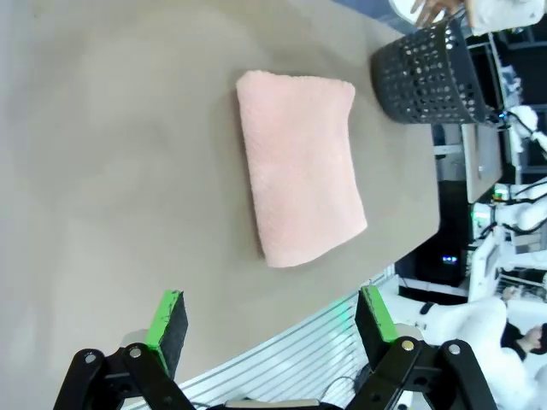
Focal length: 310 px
Q1. Where the towel near (x=308, y=205) is the reference, is the basket near (x=424, y=76) right or left of it in the photo?
A1. right

Q2. If the robot picked up the basket near (x=424, y=76), which way would it have to carry it in the image to reach the towel near (x=308, y=205), down or up?
A2. down

